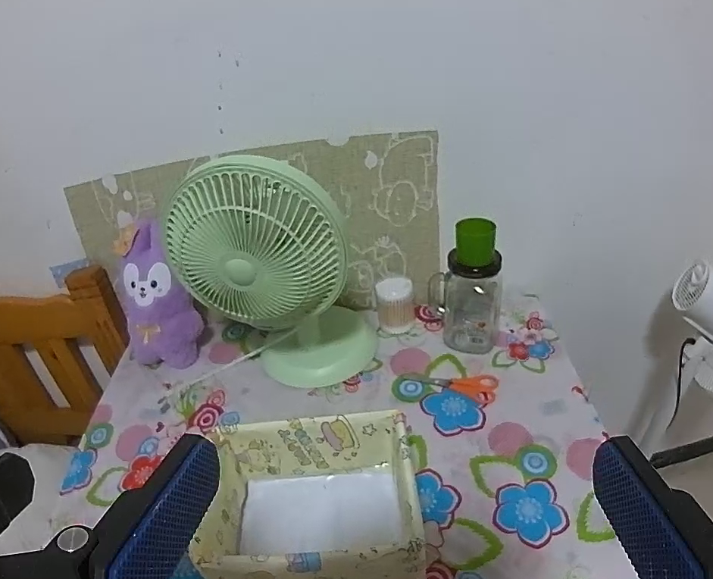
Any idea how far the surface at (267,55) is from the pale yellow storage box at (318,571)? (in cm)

59.4 cm

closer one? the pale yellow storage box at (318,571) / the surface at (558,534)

the pale yellow storage box at (318,571)

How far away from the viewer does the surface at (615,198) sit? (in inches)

26.5 in

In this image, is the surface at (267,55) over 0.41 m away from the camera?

yes

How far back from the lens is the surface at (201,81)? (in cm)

57.8 cm

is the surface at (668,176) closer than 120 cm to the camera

yes

